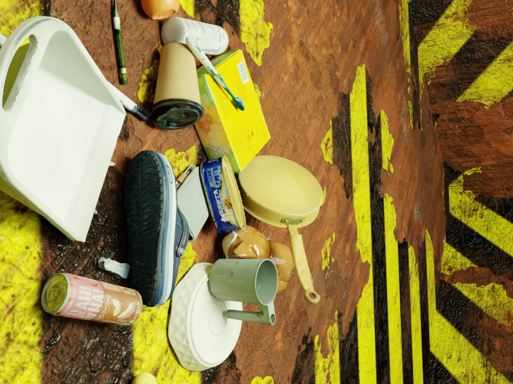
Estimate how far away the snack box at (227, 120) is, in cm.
100.3
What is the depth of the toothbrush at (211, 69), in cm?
90.5
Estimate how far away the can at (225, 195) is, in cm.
95.3
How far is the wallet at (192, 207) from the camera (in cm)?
91.0
